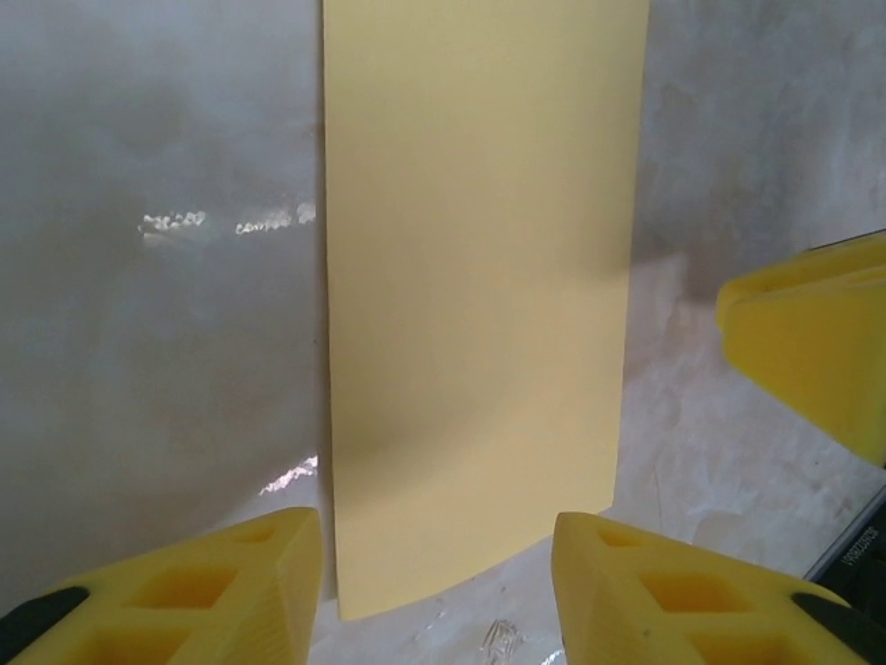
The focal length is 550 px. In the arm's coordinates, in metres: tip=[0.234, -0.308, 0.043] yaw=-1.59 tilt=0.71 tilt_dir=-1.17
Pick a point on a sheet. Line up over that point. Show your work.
Sheet: at (478, 277)
Going straight down, the gripper lands at: (355, 478)
Error right in the picture ~ 0.032 m
Error up in the picture ~ 0.041 m
Picture right, in the arm's axes = (cos(yaw), sin(yaw)) = (cos(-1.59), sin(-1.59)) = (-0.019, -1.000)
Picture up, in the arm's axes = (-sin(yaw), cos(yaw)) = (1.000, -0.019)
Move = error right * picture right + error up * picture up = 0.032 * (-0.019, -1.000) + 0.041 * (1.000, -0.019) = (0.040, -0.033) m
Target = tip + move = (0.234, -0.308) + (0.040, -0.033) = (0.274, -0.341) m
Length of the move = sqrt(0.040**2 + (-0.033)**2) = 0.052 m
Already lined up (within 0.02 m)? 0.052 >= 0.02, so no
